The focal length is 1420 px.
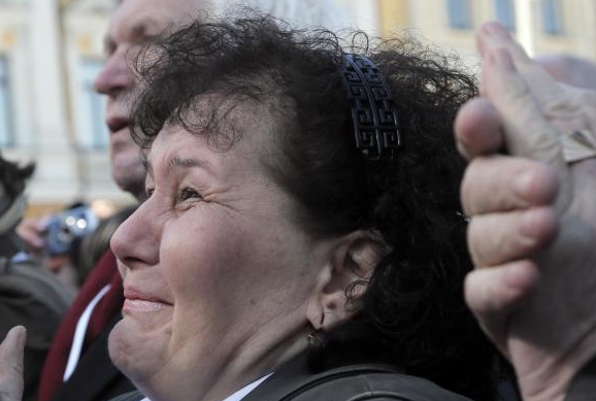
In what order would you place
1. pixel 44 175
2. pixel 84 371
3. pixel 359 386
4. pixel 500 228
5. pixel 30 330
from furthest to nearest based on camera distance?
pixel 44 175
pixel 30 330
pixel 84 371
pixel 359 386
pixel 500 228

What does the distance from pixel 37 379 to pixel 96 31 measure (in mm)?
18558

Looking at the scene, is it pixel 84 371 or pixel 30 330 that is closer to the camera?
pixel 84 371

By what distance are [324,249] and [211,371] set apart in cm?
22

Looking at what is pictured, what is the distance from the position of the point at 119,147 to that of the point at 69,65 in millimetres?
18273

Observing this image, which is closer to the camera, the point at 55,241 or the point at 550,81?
the point at 550,81

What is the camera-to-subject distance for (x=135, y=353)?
186cm

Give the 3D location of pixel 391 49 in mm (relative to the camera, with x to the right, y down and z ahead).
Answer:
(137, -221, 2099)

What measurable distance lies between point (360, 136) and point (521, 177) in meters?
0.73

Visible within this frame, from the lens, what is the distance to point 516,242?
1.14 meters

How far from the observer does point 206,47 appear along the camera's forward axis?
2.05 m

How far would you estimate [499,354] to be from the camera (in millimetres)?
1929

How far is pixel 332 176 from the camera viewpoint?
6.16ft

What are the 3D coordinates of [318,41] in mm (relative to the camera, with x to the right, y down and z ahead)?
(29, -227, 2032)

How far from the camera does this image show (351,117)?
188 cm

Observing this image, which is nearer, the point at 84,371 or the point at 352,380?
the point at 352,380

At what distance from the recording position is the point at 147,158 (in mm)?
2101

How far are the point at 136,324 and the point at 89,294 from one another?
1.08m

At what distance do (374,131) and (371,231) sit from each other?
140 mm

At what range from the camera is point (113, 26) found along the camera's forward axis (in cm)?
312

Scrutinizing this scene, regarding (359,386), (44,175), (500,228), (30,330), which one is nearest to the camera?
(500,228)

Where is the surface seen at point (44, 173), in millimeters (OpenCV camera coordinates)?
(-3594, -381, 20068)

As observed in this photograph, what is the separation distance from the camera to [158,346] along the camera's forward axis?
1844mm
